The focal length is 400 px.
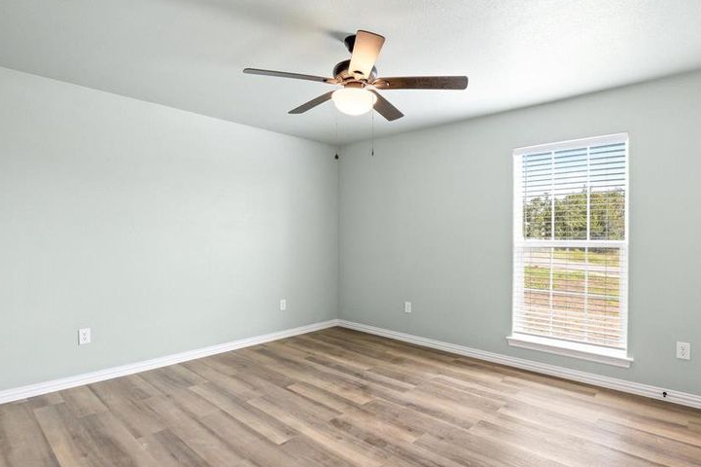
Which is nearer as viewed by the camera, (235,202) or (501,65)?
(501,65)

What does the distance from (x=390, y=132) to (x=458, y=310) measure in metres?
2.18

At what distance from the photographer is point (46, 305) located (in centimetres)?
318

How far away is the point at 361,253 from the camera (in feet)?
17.3

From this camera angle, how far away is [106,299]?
3.51 m

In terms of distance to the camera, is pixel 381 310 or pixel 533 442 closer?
pixel 533 442

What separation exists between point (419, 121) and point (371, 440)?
3.10 meters

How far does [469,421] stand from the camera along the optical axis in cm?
270

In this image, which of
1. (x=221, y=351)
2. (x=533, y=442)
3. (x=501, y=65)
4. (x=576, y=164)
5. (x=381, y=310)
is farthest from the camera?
(x=381, y=310)

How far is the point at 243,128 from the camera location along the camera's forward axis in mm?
4510

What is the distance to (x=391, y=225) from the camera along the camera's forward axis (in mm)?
4939

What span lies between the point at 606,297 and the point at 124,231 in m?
4.22

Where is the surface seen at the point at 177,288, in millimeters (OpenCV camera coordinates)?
(-1709, 543, 3972)

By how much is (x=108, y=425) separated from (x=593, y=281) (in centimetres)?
386

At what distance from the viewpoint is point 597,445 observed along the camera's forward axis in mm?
2402

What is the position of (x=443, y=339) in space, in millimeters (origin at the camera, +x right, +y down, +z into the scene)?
(1017, 1153, 4415)

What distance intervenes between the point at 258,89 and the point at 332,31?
45.4 inches

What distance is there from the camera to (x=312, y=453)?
2301 millimetres

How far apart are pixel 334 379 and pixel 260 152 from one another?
8.75ft

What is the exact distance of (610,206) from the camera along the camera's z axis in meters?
3.38

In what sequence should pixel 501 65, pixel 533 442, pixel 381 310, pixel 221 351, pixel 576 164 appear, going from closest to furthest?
pixel 533 442, pixel 501 65, pixel 576 164, pixel 221 351, pixel 381 310

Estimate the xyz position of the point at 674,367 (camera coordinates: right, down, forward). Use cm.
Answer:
(243, 100, 304)

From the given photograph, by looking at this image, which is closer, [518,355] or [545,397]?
[545,397]
